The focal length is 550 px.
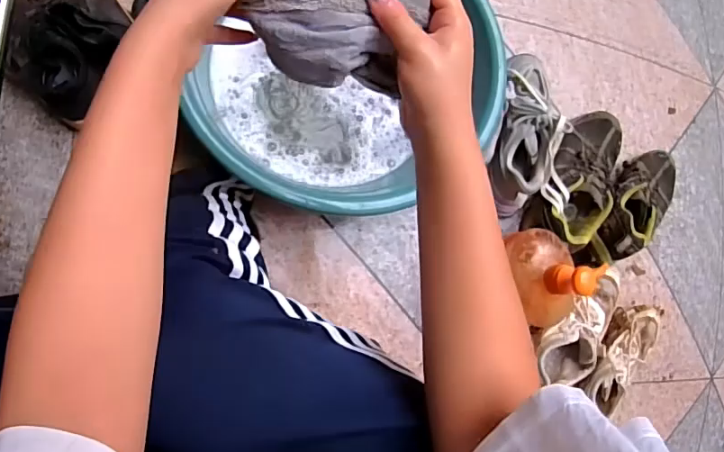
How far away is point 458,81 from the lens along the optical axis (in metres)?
0.342

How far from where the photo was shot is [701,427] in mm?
999

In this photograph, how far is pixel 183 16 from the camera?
0.277m

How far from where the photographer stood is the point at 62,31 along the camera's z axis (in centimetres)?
63.1

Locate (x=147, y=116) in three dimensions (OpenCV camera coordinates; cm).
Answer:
(-10.7, -5.9, 26.5)

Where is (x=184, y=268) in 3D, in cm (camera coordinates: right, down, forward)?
(-11.6, 2.7, 34.7)

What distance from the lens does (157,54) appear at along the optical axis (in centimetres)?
26.9

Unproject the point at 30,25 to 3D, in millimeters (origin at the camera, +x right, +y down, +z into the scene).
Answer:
(-443, -300, 636)

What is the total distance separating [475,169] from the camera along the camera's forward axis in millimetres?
350

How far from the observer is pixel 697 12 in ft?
3.520

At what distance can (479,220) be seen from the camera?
34.9 cm

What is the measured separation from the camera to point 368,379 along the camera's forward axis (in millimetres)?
387

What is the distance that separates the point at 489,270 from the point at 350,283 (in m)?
0.455
